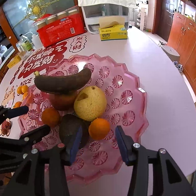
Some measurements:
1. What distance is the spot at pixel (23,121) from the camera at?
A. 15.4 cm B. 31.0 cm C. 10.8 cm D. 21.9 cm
A
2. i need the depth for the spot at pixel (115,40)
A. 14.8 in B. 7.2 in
A
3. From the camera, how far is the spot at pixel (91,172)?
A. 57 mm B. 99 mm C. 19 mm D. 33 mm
B
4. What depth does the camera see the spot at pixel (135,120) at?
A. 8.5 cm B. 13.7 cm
B
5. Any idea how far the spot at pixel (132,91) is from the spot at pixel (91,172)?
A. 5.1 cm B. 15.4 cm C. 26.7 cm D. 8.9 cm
B
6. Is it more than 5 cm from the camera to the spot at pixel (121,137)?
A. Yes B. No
A
